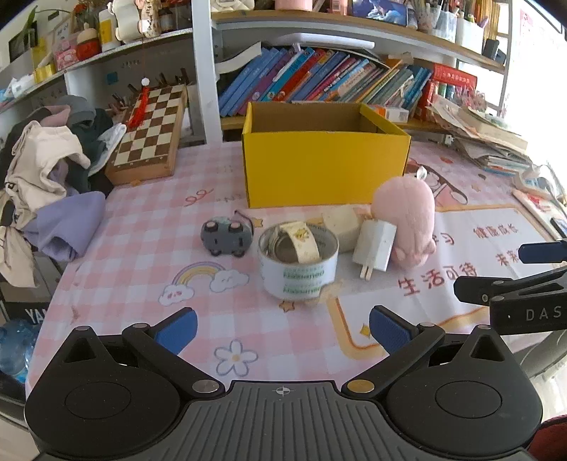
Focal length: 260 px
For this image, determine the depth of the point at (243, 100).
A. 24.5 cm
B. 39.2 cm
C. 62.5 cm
C
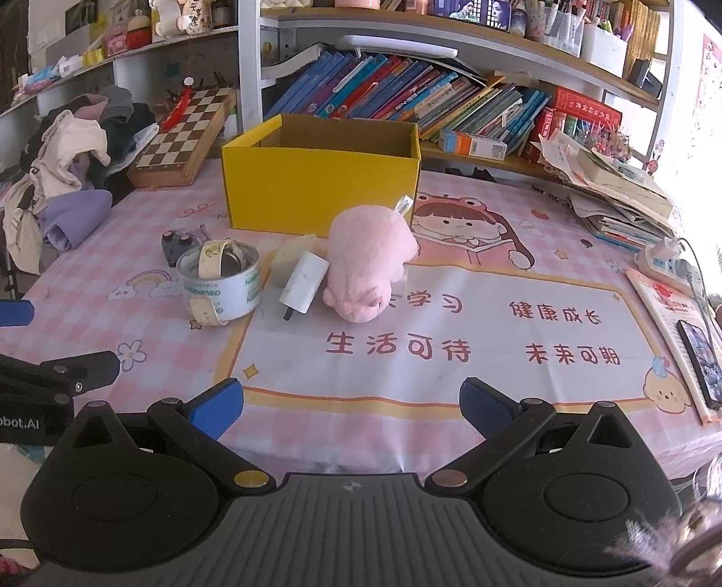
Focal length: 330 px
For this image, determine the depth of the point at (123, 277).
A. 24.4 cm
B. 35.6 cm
B
